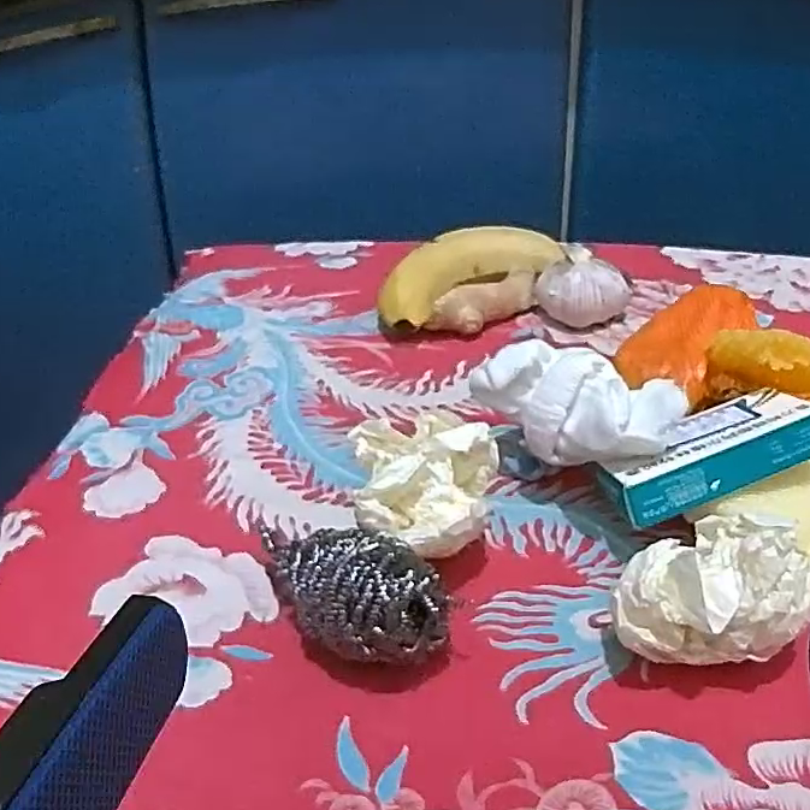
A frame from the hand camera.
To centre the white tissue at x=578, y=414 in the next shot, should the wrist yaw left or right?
right

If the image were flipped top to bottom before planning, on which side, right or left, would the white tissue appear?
right

